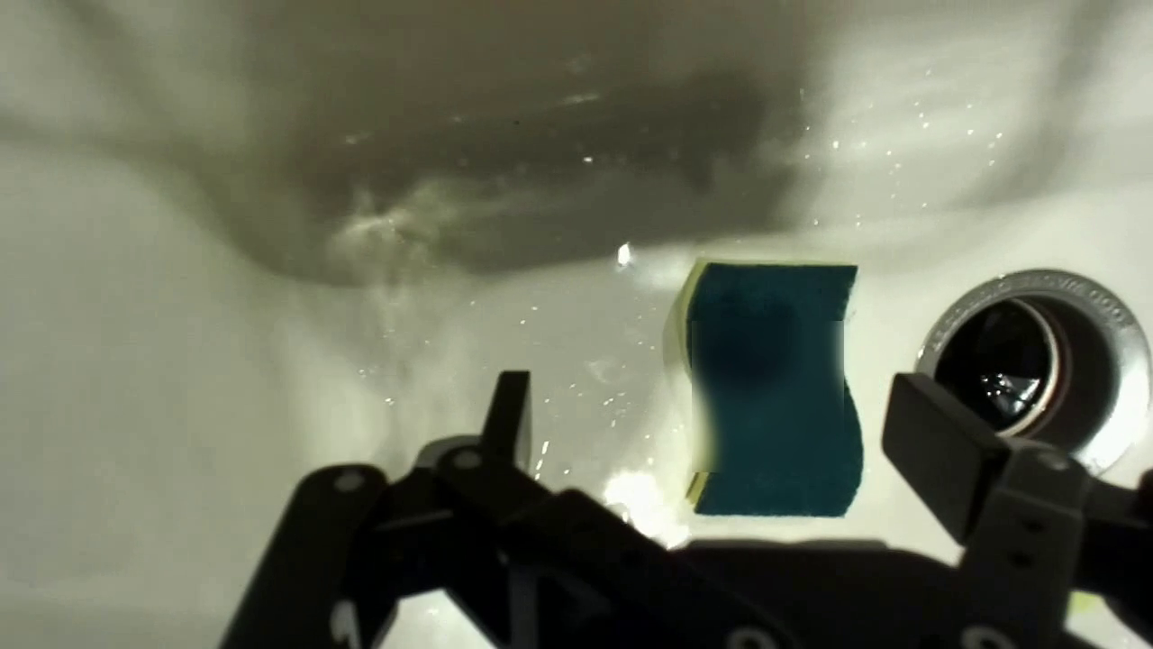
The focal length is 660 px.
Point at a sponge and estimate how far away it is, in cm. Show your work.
Position in the image: (762, 309)
Edges: (768, 265), (777, 515)
Apparent size = √((777 - 768)² + (515 - 265)²) = 250 px
True size ≈ 12.2 cm
Depth = focal length × true size / apparent size = 660 × 12.2 / 250 = 32.2 cm
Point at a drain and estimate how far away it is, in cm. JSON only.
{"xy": [1034, 350], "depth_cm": 32.0}
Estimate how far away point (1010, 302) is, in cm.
31.2
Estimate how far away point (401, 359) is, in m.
0.305
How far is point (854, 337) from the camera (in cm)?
31.0
